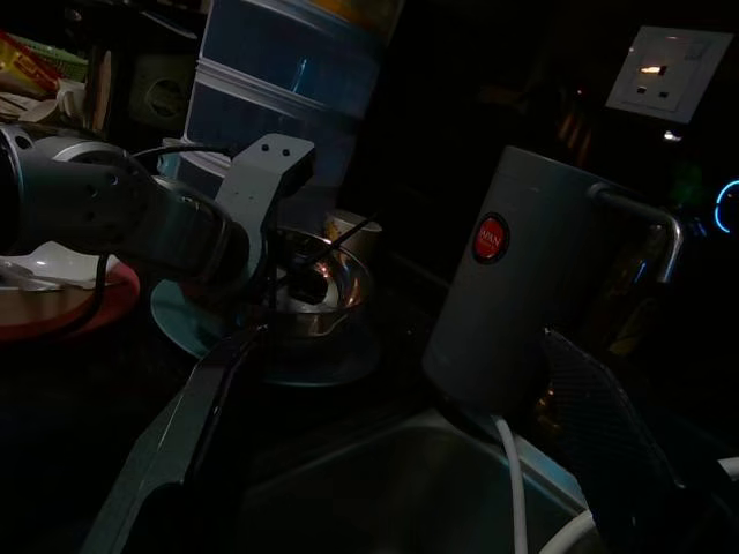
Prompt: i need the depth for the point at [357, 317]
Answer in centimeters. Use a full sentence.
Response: The point at [357, 317] has a depth from the camera of 38.9 cm.

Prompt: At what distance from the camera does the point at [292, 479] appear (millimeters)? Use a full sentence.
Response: The point at [292, 479] appears at a camera distance of 336 mm.

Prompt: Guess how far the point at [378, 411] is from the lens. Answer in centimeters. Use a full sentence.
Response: In this image, the depth of the point at [378, 411] is roughly 41.3 cm.

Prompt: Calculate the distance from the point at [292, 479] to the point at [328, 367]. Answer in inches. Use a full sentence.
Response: From the point at [292, 479] to the point at [328, 367] it is 3.6 in.

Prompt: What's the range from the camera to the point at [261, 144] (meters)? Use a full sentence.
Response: In this image, the depth of the point at [261, 144] is roughly 0.354 m.

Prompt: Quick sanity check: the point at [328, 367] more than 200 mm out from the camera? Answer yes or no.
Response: yes

